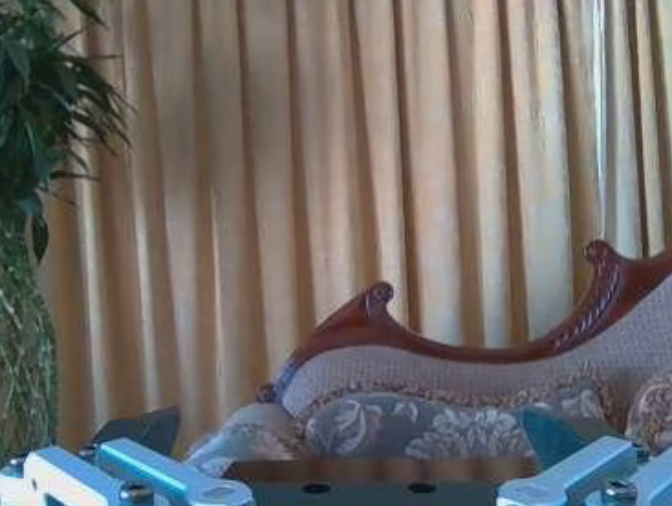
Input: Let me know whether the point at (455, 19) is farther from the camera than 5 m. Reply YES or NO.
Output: NO
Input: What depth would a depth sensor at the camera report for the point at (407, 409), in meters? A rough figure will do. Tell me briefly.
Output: Estimated at 1.6 m.
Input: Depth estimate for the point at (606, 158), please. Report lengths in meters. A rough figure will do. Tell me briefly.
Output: Maybe 2.3 m.
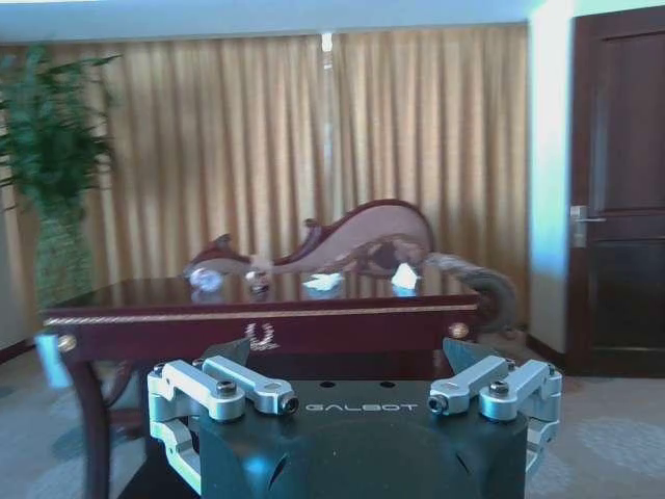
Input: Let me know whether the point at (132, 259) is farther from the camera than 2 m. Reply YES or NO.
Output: YES
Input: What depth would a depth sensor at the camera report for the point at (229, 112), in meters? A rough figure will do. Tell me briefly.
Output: Estimated at 3.1 m.
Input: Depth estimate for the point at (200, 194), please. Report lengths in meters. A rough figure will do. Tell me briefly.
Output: Maybe 3.2 m.
